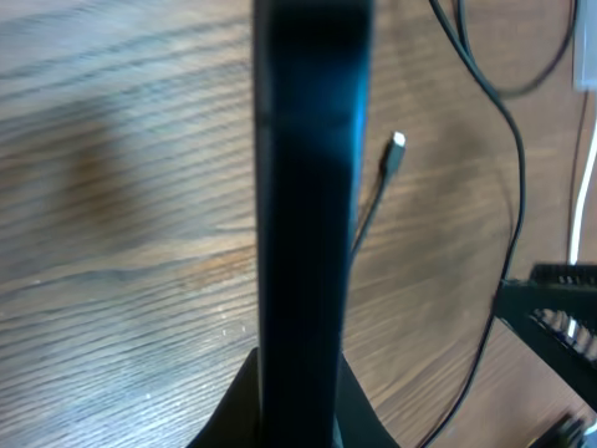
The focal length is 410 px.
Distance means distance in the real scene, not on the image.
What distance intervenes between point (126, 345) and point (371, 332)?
0.18 m

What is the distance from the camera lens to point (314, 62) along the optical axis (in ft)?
0.14

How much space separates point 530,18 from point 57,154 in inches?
15.15

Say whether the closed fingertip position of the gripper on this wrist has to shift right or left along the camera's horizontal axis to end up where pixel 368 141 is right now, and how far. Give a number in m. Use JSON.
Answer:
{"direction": "right", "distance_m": 0.053}

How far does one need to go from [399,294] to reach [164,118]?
219 mm

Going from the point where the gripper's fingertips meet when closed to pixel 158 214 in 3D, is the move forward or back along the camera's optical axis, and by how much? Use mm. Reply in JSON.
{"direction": "forward", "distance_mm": 113}

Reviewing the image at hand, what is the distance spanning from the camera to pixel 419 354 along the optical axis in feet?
1.15

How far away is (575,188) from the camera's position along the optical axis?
45.1 cm

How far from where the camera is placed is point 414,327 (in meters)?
0.34

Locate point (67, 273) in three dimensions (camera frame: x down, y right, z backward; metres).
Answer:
(0.024, -0.111, -0.188)

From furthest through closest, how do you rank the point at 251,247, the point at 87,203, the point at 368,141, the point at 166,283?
1. the point at 368,141
2. the point at 251,247
3. the point at 166,283
4. the point at 87,203

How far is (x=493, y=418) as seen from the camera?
43.8 centimetres

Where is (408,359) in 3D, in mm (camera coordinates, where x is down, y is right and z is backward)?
(113, 92, -342)

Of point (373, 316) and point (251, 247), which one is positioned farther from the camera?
point (373, 316)

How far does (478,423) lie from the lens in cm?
42.2

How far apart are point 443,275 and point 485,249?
2.36 inches

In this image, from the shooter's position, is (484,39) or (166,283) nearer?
(166,283)

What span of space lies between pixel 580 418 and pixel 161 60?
2.214 ft

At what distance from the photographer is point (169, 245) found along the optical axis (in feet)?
0.70

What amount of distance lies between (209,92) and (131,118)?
1.71 inches

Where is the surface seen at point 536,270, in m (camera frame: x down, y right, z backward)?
(0.033, 0.169, -0.294)

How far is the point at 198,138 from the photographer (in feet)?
0.70

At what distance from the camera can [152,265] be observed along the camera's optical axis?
0.690 feet

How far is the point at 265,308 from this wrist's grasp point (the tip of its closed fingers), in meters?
0.05

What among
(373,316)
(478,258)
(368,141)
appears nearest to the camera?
(368,141)

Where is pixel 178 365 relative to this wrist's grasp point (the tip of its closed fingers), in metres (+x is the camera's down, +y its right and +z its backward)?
(0.047, -0.063, -0.133)
